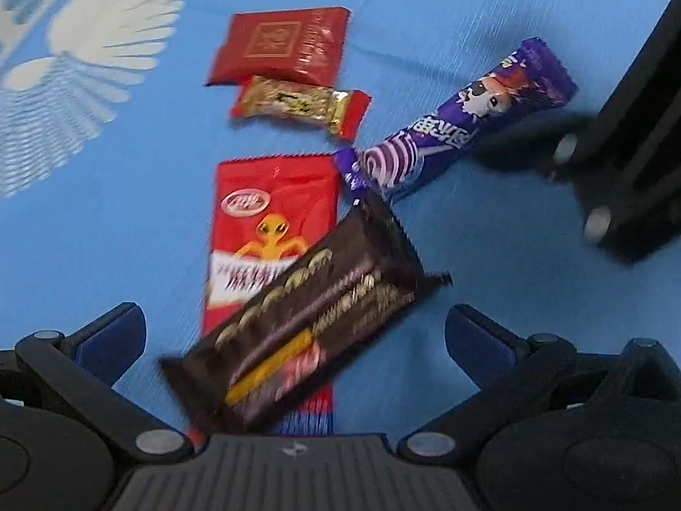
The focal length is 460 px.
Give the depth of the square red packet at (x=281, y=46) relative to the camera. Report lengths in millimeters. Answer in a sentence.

Along the camera's viewing axis, the square red packet at (x=281, y=46) is 247 millimeters out.

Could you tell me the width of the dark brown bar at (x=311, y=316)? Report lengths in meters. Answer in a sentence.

The breadth of the dark brown bar at (x=311, y=316) is about 0.043 meters.

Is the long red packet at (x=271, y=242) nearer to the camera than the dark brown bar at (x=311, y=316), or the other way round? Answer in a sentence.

Weighing the dark brown bar at (x=311, y=316) against the long red packet at (x=271, y=242) for camera distance, the nearer is the dark brown bar.

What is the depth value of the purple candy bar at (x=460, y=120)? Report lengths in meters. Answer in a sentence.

Looking through the camera, the purple candy bar at (x=460, y=120) is about 0.184 meters away.

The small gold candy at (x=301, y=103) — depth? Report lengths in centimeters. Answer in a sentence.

The camera is separated from the small gold candy at (x=301, y=103) by 22.7 centimeters.

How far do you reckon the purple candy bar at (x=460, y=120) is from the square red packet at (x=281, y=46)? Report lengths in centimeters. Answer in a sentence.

As the crow flies, the purple candy bar at (x=460, y=120) to the square red packet at (x=281, y=46) is 11.3 centimeters.

